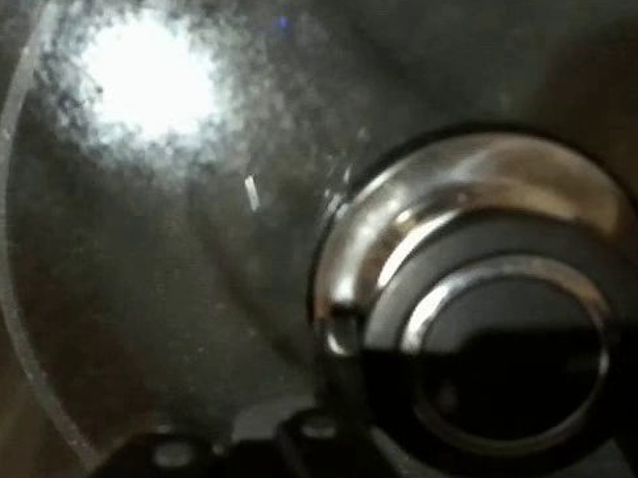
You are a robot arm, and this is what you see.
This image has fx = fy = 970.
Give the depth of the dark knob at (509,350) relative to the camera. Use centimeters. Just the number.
15.2
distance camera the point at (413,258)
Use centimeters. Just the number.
15.3
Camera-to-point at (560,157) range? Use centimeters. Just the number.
16.6
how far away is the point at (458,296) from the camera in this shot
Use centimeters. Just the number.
15.1
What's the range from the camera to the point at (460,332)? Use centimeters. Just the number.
15.2
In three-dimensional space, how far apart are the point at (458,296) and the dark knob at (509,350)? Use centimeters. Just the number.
1.2
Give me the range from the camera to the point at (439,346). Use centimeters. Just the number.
15.2
